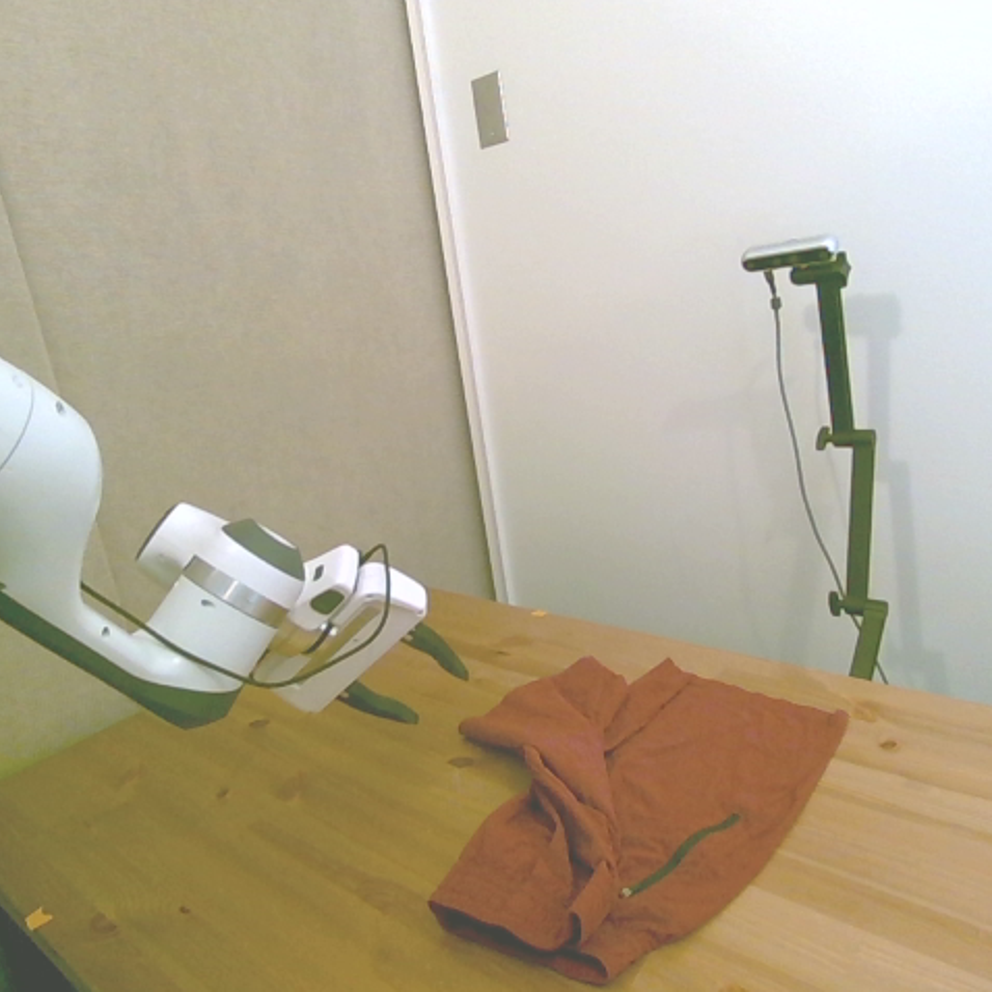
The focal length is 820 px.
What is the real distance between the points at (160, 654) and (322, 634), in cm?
18.7
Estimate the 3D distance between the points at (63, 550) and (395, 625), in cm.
34.8
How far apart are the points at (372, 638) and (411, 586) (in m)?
0.07
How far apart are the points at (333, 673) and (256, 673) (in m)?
0.09
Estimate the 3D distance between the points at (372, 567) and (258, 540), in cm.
14.9
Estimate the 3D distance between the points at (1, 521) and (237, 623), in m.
0.21
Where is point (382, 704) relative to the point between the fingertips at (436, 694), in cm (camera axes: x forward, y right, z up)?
-1.3, -5.8, -0.8
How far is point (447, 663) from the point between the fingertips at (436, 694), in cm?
6.0
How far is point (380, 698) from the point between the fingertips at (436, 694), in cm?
6.2
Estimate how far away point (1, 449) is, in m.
0.49
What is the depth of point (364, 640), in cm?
84.1
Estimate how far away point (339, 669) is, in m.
0.86
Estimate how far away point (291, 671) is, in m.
0.86
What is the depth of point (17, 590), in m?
0.54
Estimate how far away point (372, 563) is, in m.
0.83
